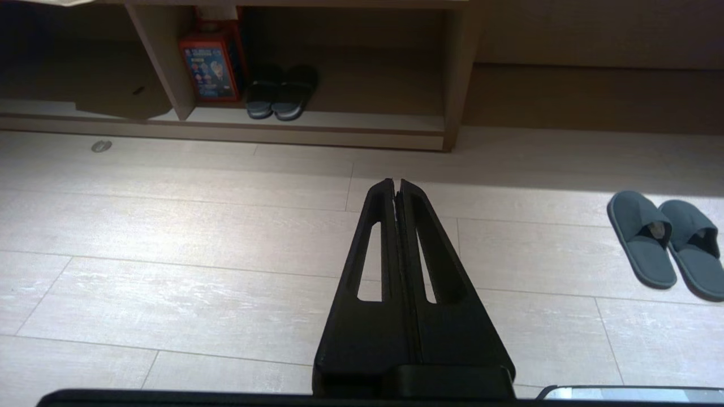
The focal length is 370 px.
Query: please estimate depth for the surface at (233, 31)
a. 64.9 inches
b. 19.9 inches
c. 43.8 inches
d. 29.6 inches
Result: c. 43.8 inches
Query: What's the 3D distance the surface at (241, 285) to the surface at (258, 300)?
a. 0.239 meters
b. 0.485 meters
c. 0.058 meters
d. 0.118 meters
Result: c. 0.058 meters
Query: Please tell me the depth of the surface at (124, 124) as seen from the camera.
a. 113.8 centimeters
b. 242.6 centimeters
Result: a. 113.8 centimeters
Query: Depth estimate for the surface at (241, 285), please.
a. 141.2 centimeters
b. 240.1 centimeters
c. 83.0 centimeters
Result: c. 83.0 centimeters
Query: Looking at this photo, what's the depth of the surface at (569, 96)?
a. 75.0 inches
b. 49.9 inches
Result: b. 49.9 inches
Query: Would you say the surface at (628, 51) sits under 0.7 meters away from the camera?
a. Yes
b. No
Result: b. No
